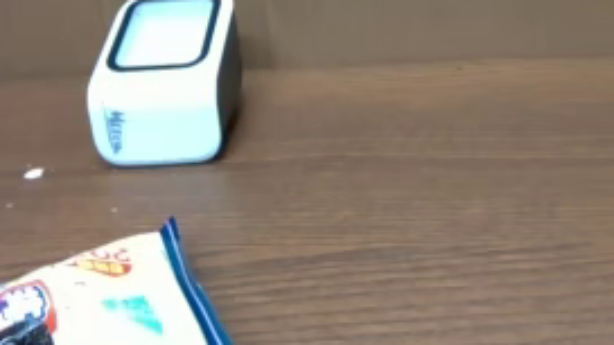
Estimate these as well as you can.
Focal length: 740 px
### How far is the spot at pixel [66, 111] from me, looking through this camera?
I'd estimate 63.6cm.

### How far is the spot at pixel [14, 312] from me, looking through this camera?
I'd estimate 35.6cm.

### How far is the spot at pixel [290, 244] from me, looking through this camera?
I'd estimate 43.1cm.

### How far is the spot at pixel [520, 14] from me, looking through this camera?
I'd estimate 59.5cm.

